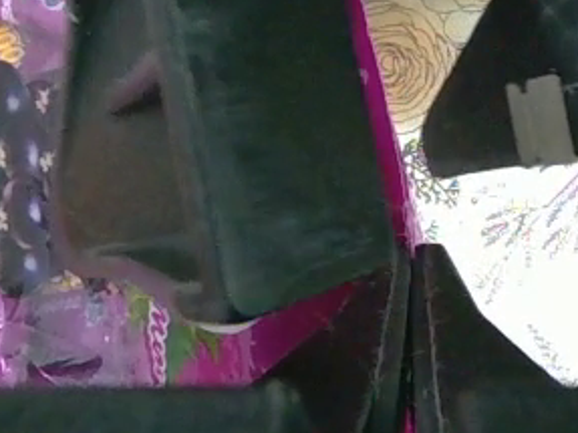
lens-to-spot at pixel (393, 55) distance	25.3 centimetres
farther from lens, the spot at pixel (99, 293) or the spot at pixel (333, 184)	the spot at pixel (99, 293)
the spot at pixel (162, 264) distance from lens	10.4 centimetres
